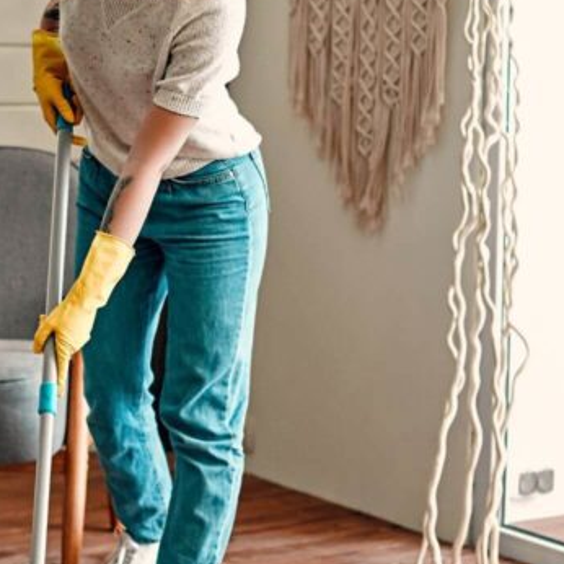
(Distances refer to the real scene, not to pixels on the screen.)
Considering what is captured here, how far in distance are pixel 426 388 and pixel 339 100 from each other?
668 mm

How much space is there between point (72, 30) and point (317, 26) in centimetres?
125

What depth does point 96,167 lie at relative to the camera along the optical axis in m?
2.72

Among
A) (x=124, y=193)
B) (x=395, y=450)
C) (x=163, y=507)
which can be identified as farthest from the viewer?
(x=395, y=450)

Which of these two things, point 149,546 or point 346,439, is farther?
point 346,439

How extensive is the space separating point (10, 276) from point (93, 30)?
112cm

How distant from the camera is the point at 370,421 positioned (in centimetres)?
371

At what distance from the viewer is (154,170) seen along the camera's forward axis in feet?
8.00

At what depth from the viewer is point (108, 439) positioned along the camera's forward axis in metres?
2.88

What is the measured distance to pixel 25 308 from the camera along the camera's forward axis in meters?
3.58

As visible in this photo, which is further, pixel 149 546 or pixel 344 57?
pixel 344 57

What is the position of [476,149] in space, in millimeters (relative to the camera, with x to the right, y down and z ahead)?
(383, -261, 3337)

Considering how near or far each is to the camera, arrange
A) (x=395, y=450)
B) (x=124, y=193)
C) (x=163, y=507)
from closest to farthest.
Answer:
(x=124, y=193), (x=163, y=507), (x=395, y=450)

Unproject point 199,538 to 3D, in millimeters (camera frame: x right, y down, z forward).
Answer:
(-130, 406, 2696)

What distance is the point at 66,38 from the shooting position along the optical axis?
2.60 m

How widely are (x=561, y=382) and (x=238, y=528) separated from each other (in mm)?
766

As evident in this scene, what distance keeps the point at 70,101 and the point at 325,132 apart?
1.14 meters

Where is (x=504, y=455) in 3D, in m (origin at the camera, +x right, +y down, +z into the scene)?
(0.43, 0.34, 3.28)

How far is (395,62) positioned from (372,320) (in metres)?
0.56

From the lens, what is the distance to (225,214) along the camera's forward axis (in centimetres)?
261

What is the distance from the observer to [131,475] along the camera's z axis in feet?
9.59

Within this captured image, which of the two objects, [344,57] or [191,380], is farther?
[344,57]

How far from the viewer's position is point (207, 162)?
2.59 meters
